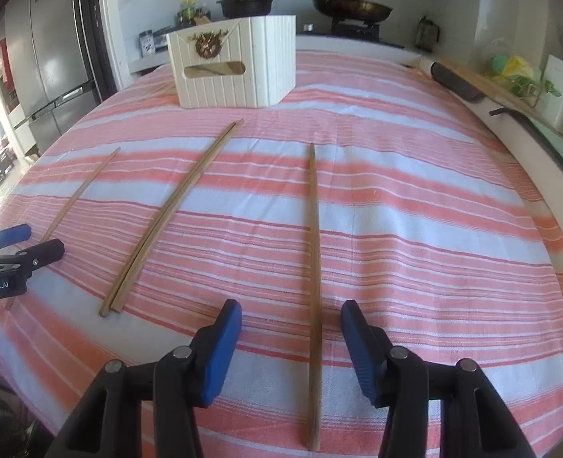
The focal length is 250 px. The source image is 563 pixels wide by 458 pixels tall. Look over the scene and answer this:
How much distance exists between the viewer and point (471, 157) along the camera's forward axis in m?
0.224

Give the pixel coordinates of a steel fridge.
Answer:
[43,52]

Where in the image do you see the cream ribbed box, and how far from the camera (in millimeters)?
[231, 67], 252 millimeters

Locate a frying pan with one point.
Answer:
(351, 8)

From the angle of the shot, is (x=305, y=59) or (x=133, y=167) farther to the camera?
(x=305, y=59)

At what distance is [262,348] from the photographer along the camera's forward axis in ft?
0.359

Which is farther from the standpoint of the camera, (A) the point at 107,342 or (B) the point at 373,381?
(A) the point at 107,342

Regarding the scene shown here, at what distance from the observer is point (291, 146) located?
0.737ft

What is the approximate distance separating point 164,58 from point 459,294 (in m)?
0.990

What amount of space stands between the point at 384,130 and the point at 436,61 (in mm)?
485

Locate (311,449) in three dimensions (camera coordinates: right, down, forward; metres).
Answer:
(0.012, 0.095, 0.074)

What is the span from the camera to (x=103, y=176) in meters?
0.217

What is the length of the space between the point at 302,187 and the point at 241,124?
0.423 ft

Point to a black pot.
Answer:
[245, 1]

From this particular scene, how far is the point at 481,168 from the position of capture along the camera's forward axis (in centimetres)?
20.9

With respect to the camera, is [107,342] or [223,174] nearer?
[107,342]

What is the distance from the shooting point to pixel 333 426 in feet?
0.263

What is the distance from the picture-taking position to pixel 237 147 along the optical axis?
228 millimetres

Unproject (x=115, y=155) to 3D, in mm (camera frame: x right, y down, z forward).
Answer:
(-209, -94, 245)

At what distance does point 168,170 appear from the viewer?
20.9 centimetres

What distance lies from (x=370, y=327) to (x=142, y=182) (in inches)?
8.53
